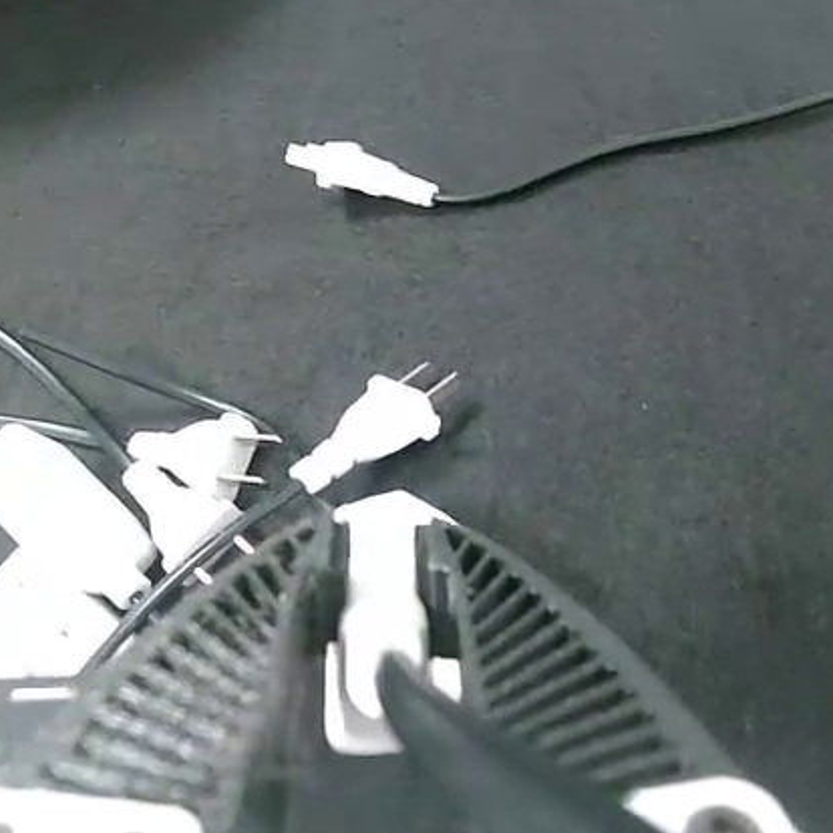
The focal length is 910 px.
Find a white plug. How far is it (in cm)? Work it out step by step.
Location: (341, 163)
Edges: (287, 155), (435, 183)
Size in pixels = sqrt((435 - 287)**2 + (183 - 155)**2) = 151 px
Actual size ~ 4.9 cm
Depth = focal length * actual size / size in pixels = 910 * 4.9 / 151 = 29.5 cm
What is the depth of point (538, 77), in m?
0.294
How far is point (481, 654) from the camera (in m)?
0.100
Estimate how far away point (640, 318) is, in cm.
24.0
